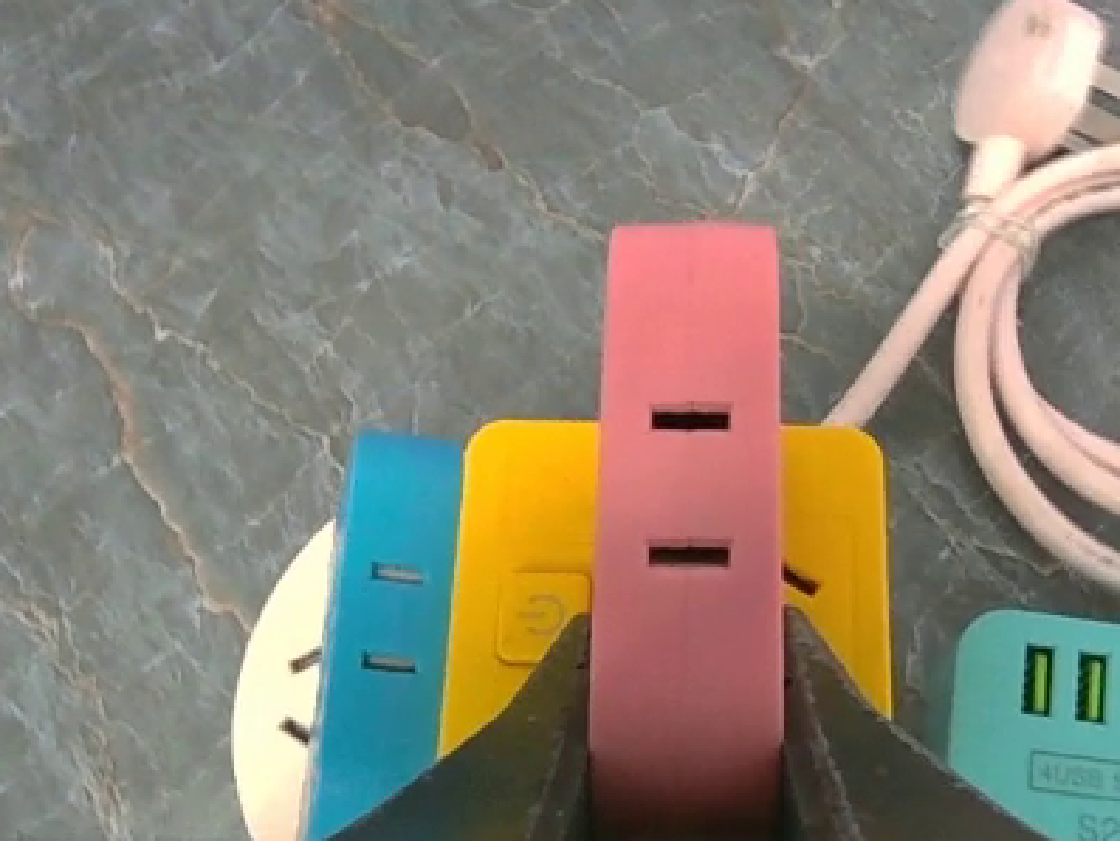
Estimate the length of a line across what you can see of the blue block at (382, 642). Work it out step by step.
Real size ≈ 1.7 cm
Opposite edges: (324, 637), (445, 649)
Apparent size = √((445 − 324)² + (649 − 637)²) = 122 px
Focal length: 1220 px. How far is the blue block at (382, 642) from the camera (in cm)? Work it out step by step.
Depth = focal length × real size / apparent size = 1220 × 1.7 / 122 = 17.0 cm
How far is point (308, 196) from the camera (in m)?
0.292
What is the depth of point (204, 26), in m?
0.312
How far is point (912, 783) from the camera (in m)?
0.092
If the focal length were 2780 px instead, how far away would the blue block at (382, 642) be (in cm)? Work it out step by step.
Depth = focal length × real size / apparent size = 2780 × 1.7 / 122 = 38.7 cm
